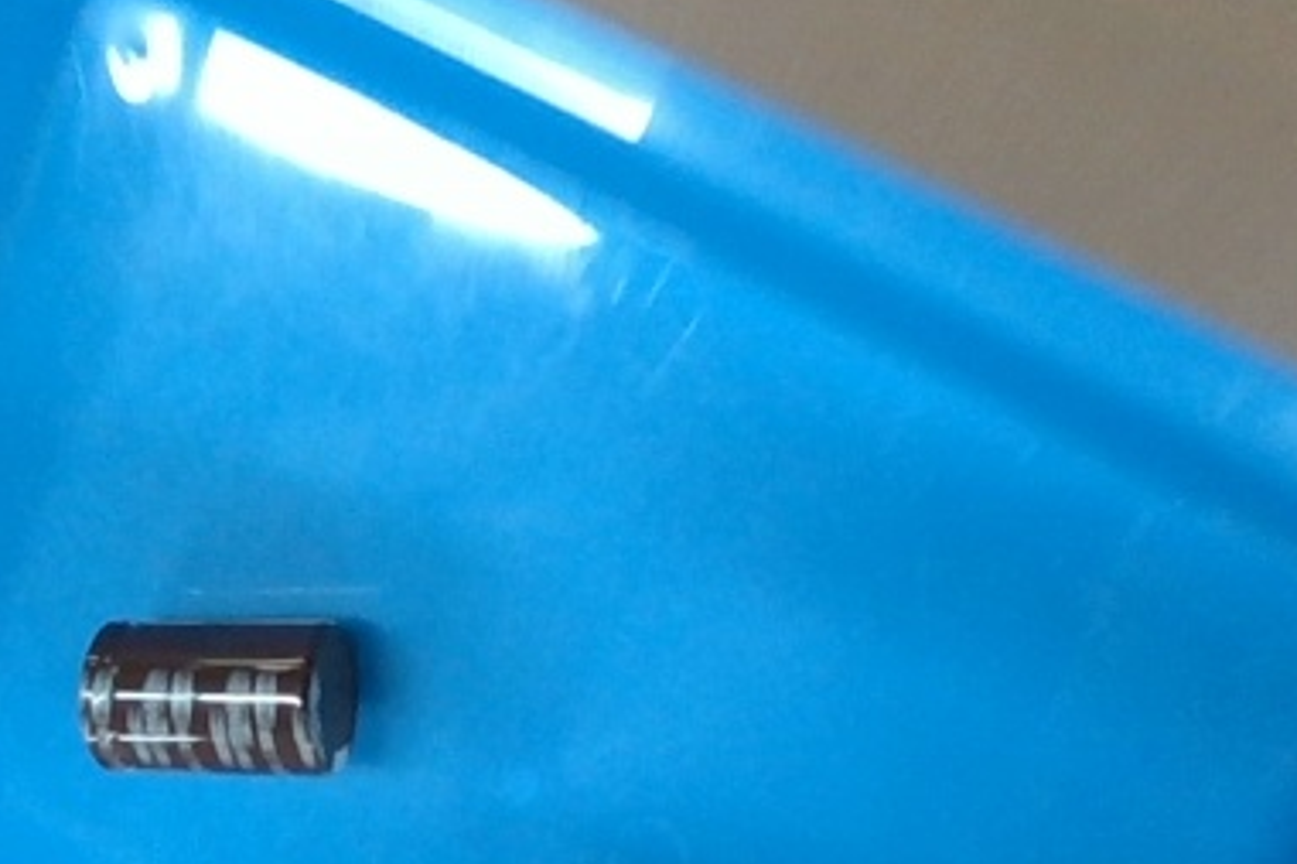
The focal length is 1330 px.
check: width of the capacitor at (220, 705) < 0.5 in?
No

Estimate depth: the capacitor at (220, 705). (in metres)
~0.238 m

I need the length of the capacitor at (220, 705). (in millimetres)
~51 mm

